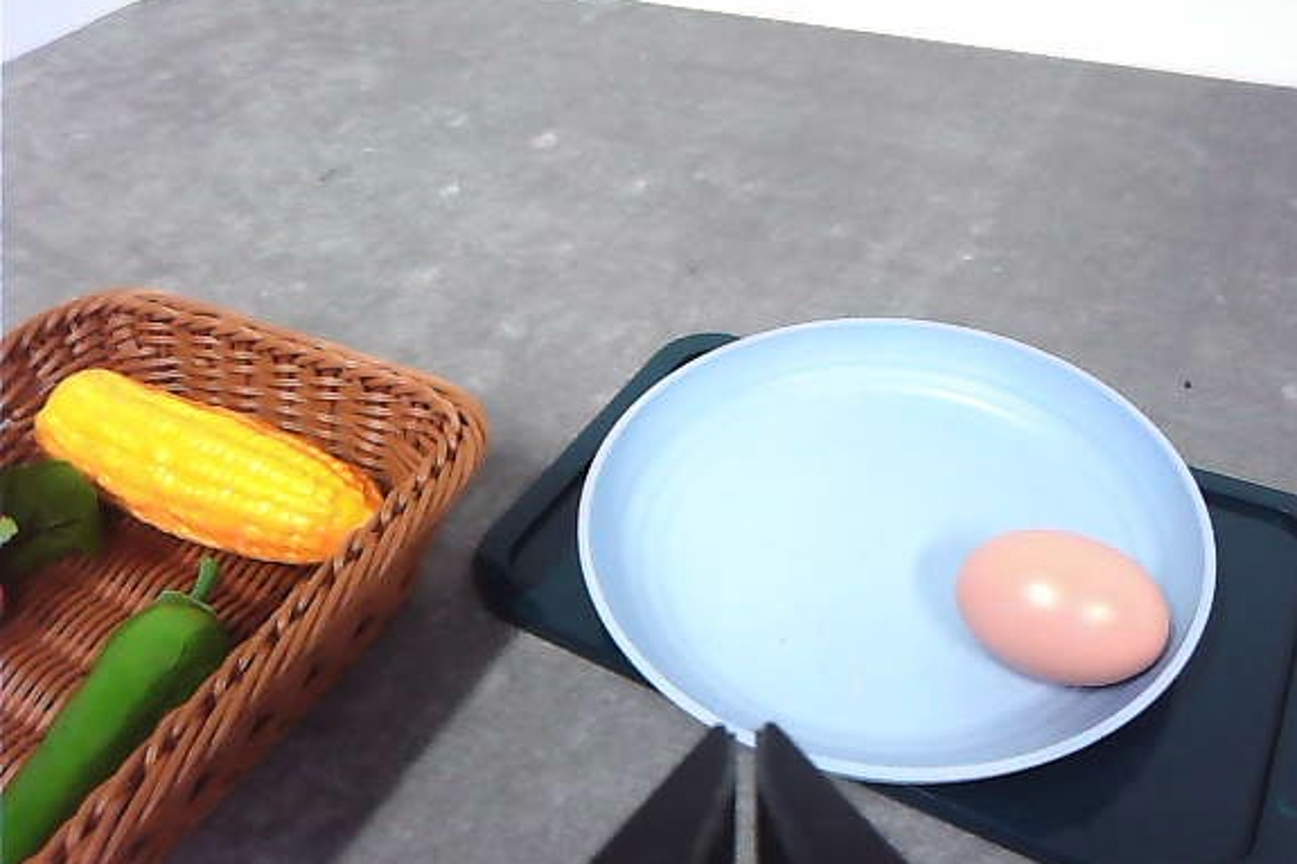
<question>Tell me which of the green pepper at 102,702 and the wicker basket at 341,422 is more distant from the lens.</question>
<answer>The wicker basket</answer>
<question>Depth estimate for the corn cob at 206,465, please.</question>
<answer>32 centimeters</answer>
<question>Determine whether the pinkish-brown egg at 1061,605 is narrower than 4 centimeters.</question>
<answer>No</answer>
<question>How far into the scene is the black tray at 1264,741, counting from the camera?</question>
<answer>29 centimeters</answer>
